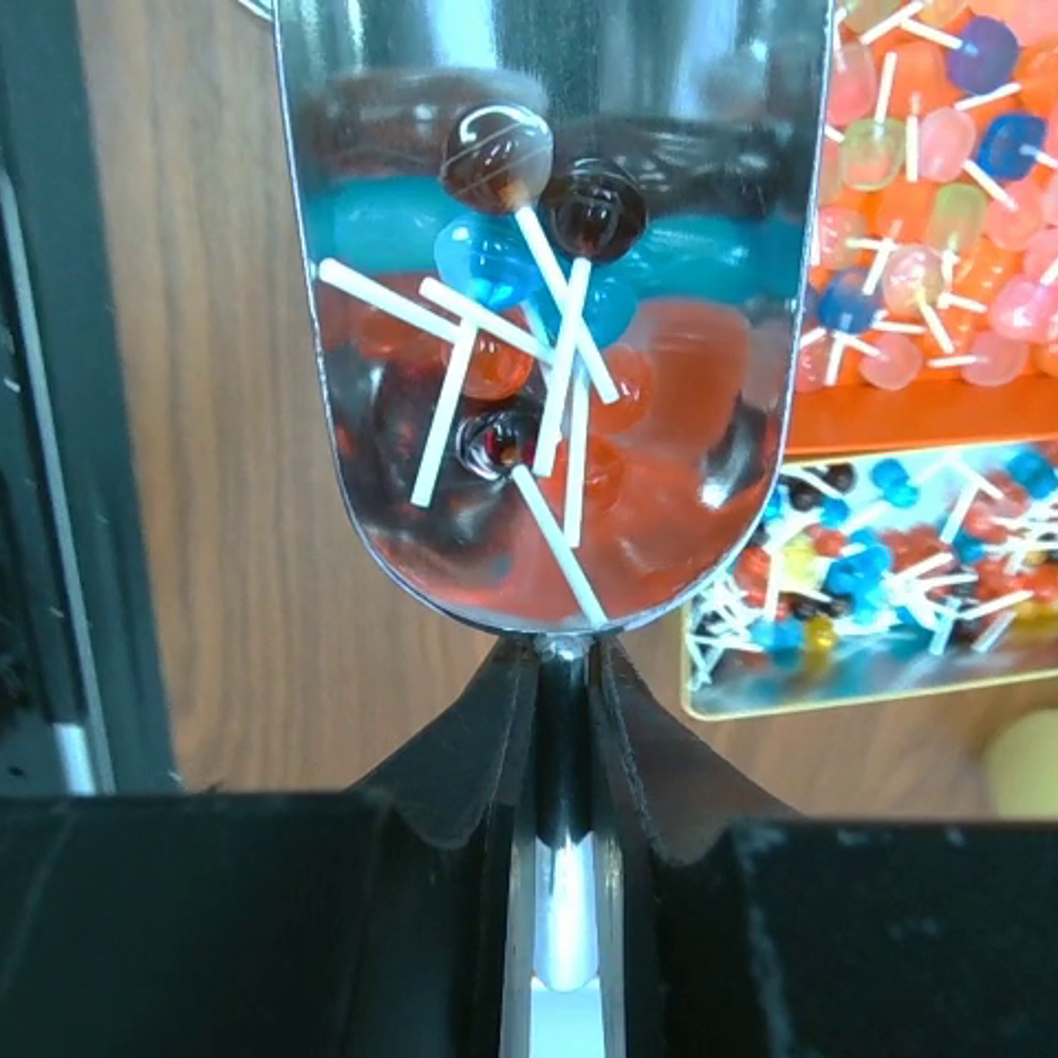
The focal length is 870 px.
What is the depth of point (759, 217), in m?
0.103
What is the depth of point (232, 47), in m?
0.257
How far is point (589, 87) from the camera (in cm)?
9.6
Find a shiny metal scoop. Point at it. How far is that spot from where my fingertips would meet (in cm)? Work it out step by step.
Where the fingertips would meet: pixel (564, 647), depth ~ 14.9 cm
Shiny metal scoop: pixel (552, 192), depth ~ 10.0 cm
Ahead = object depth - fingertip depth = 10.0 - 14.9 = -4.9 cm
Right of the fingertips ~ -0.1 cm
Down from the fingertips ~ -5.8 cm
Total distance = sqrt(ahead**2 + right**2 + down**2) = sqrt((-4.9)**2 + (-0.1)**2 + (-5.8)**2) = 7.6 cm
